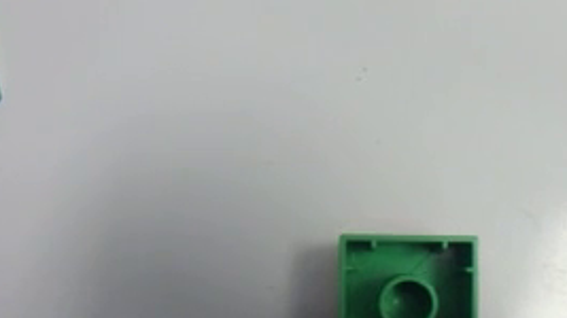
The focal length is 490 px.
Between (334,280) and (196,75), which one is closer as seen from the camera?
(334,280)

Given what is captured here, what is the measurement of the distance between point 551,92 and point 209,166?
110 mm

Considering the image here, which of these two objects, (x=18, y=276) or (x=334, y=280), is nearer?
(x=334, y=280)

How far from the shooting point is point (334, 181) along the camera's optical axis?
14.2cm

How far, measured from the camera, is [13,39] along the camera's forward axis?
0.189 meters

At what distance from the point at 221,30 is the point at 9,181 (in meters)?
0.102

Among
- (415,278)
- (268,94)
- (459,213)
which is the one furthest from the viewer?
(268,94)

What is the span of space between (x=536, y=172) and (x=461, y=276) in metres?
0.048

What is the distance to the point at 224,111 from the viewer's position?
156mm

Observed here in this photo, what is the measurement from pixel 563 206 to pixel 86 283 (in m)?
0.157

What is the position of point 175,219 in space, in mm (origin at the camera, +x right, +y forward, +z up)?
(-35, 151, -18)

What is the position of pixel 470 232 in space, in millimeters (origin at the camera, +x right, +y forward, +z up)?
(53, 130, -21)

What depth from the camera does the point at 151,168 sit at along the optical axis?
0.157 m

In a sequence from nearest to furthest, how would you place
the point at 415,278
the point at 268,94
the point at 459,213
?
the point at 415,278 < the point at 459,213 < the point at 268,94

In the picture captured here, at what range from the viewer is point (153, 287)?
14.8cm

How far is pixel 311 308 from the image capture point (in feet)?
0.445

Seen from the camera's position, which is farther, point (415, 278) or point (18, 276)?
point (18, 276)

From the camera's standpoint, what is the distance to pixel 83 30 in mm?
179

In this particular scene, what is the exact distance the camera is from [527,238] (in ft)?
0.413

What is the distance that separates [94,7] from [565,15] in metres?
0.177

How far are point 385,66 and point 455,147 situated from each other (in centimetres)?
3.4

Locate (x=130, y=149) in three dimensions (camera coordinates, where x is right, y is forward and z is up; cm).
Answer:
(-5.3, 16.1, 0.4)

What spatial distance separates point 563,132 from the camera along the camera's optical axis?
0.130m
